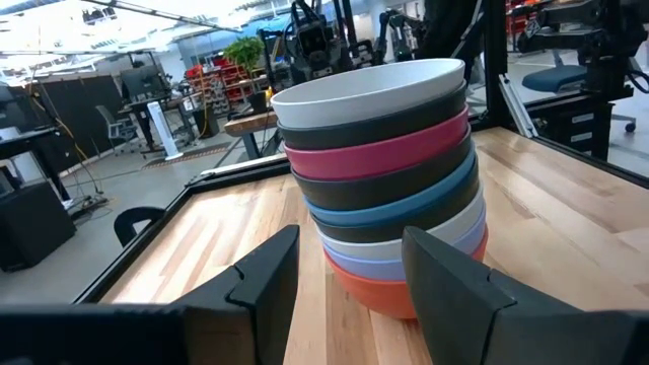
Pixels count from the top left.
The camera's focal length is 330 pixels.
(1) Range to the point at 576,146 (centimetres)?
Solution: 74.9 centimetres
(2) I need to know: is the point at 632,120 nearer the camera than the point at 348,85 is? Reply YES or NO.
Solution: NO
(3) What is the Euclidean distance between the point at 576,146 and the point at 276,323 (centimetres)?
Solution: 90.0 centimetres
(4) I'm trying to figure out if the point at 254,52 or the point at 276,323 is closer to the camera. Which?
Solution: the point at 276,323
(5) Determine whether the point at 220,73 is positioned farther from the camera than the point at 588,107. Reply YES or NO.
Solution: YES
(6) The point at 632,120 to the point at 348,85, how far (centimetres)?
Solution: 343.2 centimetres
